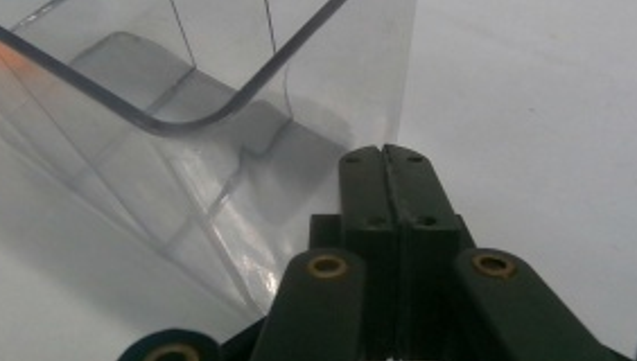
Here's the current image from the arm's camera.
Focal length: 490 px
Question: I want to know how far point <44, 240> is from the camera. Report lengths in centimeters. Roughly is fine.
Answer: 15 cm

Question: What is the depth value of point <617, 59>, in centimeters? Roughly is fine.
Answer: 17 cm

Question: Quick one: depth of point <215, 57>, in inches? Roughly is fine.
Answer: 7 in

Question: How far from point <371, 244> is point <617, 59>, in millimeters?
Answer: 148 mm

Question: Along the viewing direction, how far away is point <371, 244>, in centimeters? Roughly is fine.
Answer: 8 cm

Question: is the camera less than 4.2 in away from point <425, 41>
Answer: no

